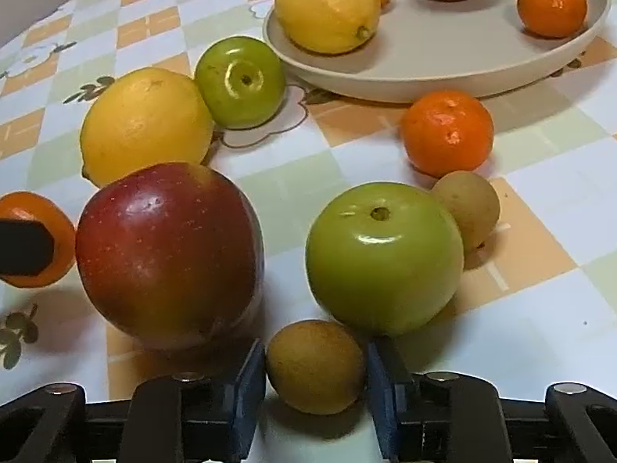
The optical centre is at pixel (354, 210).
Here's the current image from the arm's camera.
Operator: Give three numbers, x, y, z, in cm: the position of the green apple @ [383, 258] relative to the camera, with axes x right, y up, z backward.
Robot: (1.8, -1.2, -15.7)
Operator: position of the large lemon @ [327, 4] wrt camera, x right, y up, z backward, units cm?
Robot: (0.6, 10.8, -28.7)
